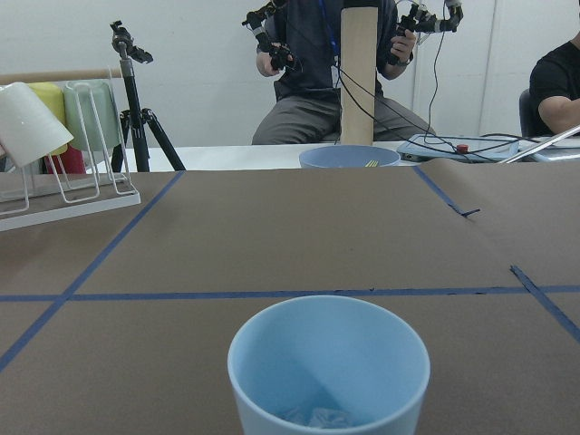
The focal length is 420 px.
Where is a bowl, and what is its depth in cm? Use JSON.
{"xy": [333, 156], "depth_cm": 90.5}
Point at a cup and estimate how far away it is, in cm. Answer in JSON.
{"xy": [321, 364], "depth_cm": 20.4}
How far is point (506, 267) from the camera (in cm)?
39.3
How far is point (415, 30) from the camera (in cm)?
135.1
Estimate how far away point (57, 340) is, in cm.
31.3
